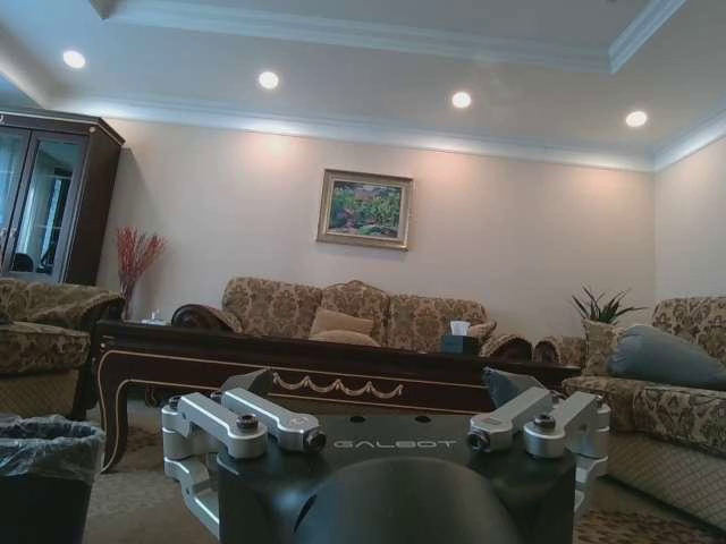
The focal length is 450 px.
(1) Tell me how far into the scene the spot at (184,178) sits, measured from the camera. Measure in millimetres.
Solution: 3876 mm
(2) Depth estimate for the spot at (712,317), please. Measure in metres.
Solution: 2.229 m
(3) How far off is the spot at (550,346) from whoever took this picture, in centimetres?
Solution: 255.2 cm
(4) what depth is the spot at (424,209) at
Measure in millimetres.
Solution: 3900 mm
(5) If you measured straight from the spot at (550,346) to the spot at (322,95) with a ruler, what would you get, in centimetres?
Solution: 262.6 cm
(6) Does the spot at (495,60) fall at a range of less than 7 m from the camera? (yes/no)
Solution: yes
